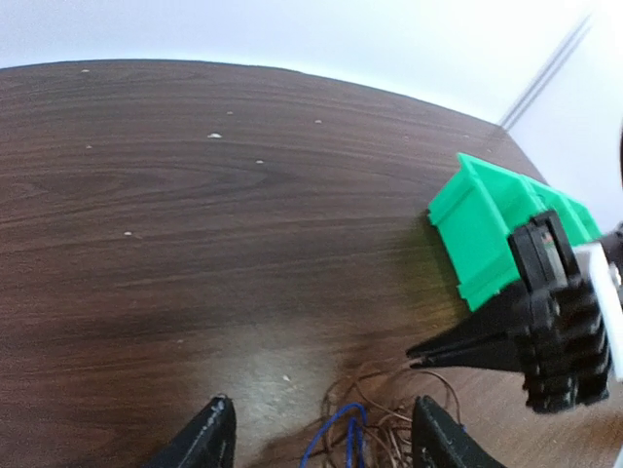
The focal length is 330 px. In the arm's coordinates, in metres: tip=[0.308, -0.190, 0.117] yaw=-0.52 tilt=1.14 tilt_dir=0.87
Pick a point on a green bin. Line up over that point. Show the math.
Green bin: pixel (488, 200)
Spot straight below the gripper: (259, 436)
Offset right in the image ≈ 0.173 m
Offset up in the image ≈ 0.188 m
Image right, in the arm's axes = (cos(yaw), sin(yaw)) = (cos(-0.52), sin(-0.52)) = (0.868, -0.497)
Image up, in the arm's axes = (-sin(yaw), cos(yaw)) = (0.497, 0.868)
Move = offset right × image right + offset up × image up = 0.173 × (0.868, -0.497) + 0.188 × (0.497, 0.868) = (0.244, 0.077) m
New position = tip + move = (0.308, -0.190) + (0.244, 0.077) = (0.552, -0.113) m
Distance to move = √(0.244² + 0.077²) = 0.256 m
Already lined up (within 0.02 m)? 0.256 ≥ 0.02, so no
